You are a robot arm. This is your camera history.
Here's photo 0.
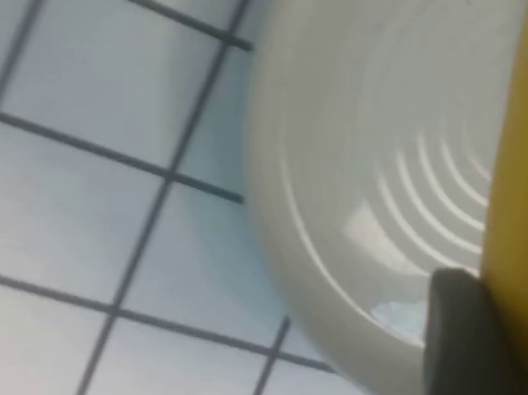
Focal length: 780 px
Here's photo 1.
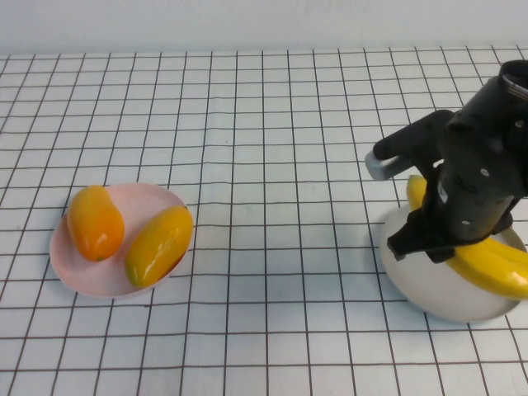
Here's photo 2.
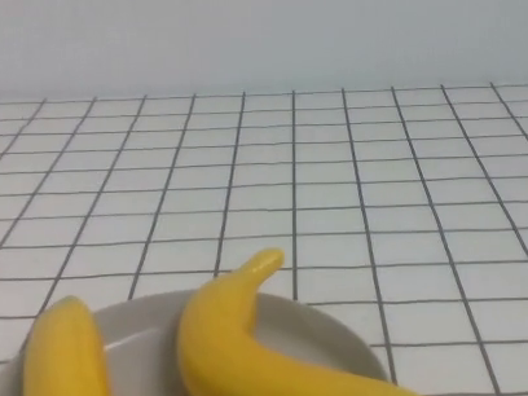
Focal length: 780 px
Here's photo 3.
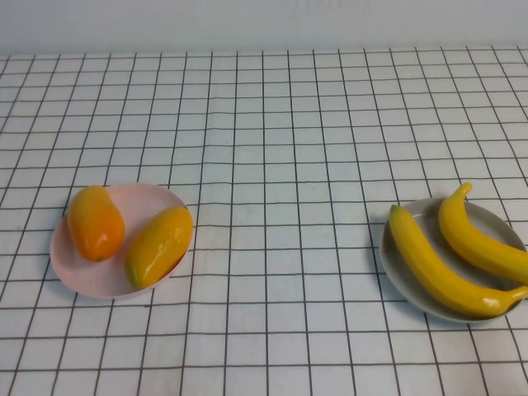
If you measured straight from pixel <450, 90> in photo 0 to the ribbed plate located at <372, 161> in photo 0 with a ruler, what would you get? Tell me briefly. That's roughly 32 mm.
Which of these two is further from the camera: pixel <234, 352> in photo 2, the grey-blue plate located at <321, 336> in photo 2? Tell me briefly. The grey-blue plate located at <321, 336> in photo 2, by depth.
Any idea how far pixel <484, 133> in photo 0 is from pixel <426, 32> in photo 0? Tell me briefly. Straight line: 37 mm.
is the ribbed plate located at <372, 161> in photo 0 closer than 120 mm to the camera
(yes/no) no
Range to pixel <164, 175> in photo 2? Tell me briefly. About 625 mm from the camera.
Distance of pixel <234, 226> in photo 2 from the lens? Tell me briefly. I'd say 544 mm.
